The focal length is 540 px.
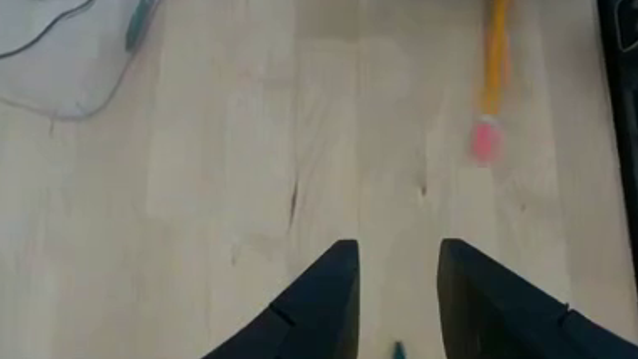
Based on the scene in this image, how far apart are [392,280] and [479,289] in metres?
0.276

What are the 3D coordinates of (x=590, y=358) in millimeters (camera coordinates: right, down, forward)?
(31, 20, 60)

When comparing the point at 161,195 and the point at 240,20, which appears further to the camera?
the point at 240,20

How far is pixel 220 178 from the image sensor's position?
14.47 inches

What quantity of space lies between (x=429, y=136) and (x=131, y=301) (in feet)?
0.738

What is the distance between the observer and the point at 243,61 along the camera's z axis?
1.287ft

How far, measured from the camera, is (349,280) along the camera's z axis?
8.7 cm

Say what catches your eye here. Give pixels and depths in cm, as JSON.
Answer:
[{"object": "pencil", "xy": [494, 32], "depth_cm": 40.4}]

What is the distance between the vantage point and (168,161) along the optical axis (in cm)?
37.0

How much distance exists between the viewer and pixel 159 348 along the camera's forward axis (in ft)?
1.103

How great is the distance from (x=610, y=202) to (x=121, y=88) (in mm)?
353

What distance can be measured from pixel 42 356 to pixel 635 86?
44.0 cm

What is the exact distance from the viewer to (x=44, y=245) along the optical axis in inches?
13.87

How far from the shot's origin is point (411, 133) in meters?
0.381

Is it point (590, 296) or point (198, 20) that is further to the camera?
point (198, 20)

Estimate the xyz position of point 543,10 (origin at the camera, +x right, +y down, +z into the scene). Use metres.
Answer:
(0.176, -0.132, 0.414)

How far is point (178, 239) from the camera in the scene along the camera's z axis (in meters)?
0.356

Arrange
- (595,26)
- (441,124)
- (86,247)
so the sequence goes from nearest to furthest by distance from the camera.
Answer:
(86,247) < (441,124) < (595,26)
